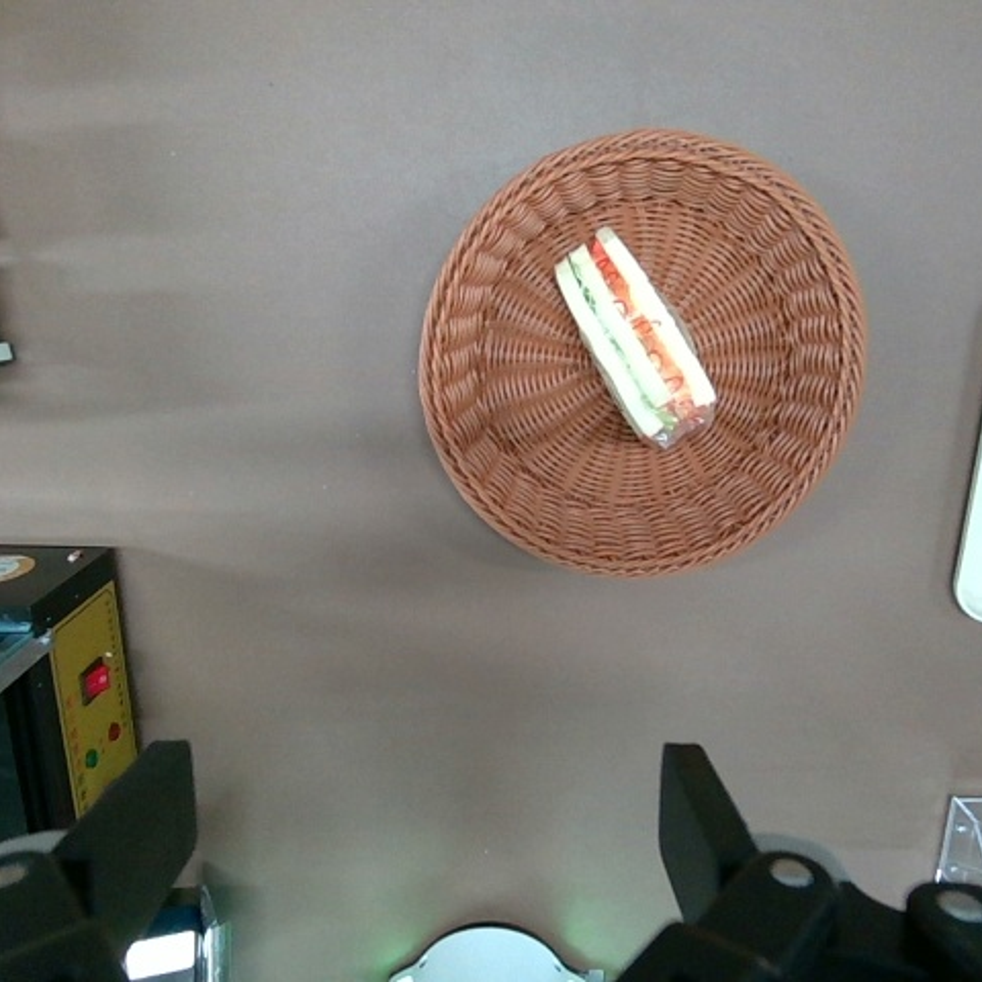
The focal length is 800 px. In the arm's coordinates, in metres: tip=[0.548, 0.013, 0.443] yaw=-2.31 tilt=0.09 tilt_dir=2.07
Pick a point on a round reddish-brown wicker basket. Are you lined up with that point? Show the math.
Round reddish-brown wicker basket: at (508, 410)
Spot straight below the gripper: (489, 425)
Error right in the picture ≈ 0.014 m
Error up in the picture ≈ 0.010 m
Picture right, in the arm's axes = (cos(yaw), sin(yaw)) = (cos(-2.31), sin(-2.31)) = (-0.674, -0.739)
Picture up, in the arm's axes = (-sin(yaw), cos(yaw)) = (0.739, -0.674)
Move = error right * picture right + error up * picture up = 0.014 * (-0.674, -0.739) + 0.010 * (0.739, -0.674) = (-0.002, -0.017) m
New position = tip + move = (0.548, 0.013) + (-0.002, -0.017) = (0.546, -0.004) m
Length of the move = sqrt((-0.002)^2 + (-0.017)^2) = 0.017 m
Lined up (within 0.02 m)? 0.017 < 0.02, so yes
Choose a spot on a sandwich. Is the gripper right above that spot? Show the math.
Sandwich: at (637, 344)
Spot straight below the gripper: (489, 425)
Error right in the picture ≈ 0.092 m
Error up in the picture ≈ 0.062 m
Picture right, in the arm's axes = (cos(yaw), sin(yaw)) = (cos(-2.31), sin(-2.31)) = (-0.674, -0.739)
Picture up, in the arm's axes = (-sin(yaw), cos(yaw)) = (0.739, -0.674)
Move = error right * picture right + error up * picture up = 0.092 * (-0.674, -0.739) + 0.062 * (0.739, -0.674) = (-0.016, -0.110) m
New position = tip + move = (0.548, 0.013) + (-0.016, -0.110) = (0.532, -0.097) m
Length of the move = sqrt((-0.016)^2 + (-0.110)^2) = 0.111 m
Lined up (within 0.02 m)? 0.111 >= 0.02, so no
